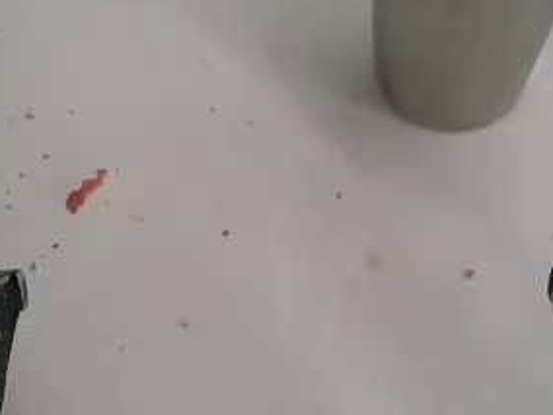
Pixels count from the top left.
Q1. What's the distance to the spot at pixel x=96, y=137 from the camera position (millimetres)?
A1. ~276 mm.

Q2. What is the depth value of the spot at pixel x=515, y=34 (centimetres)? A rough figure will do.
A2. ~23 cm.

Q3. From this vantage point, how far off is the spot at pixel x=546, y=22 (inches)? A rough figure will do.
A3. ~9 in.

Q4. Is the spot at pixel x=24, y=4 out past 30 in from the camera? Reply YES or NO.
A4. NO.

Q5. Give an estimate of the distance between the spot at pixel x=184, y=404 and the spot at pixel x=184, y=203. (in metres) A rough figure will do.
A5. ~0.07 m.

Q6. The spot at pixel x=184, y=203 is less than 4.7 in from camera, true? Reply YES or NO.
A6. NO.

